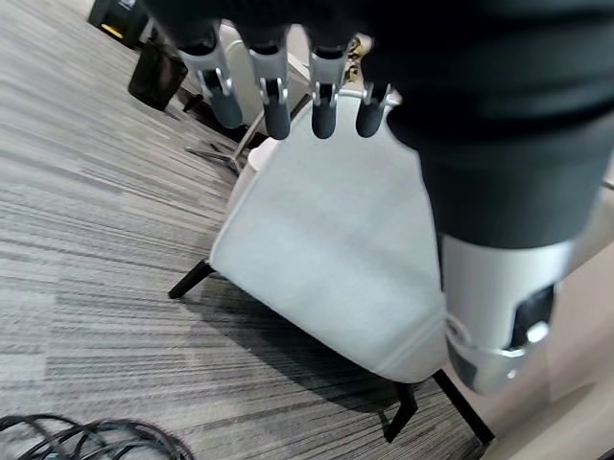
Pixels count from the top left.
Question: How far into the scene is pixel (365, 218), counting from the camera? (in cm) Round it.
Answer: 46 centimeters

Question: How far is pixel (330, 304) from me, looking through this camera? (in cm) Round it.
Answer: 52 centimeters

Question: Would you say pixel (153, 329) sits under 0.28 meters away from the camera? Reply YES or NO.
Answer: NO

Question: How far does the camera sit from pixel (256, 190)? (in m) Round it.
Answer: 0.47 meters

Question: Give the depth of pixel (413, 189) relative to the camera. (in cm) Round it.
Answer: 43 centimeters

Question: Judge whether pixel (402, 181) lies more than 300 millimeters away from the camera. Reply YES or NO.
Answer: YES

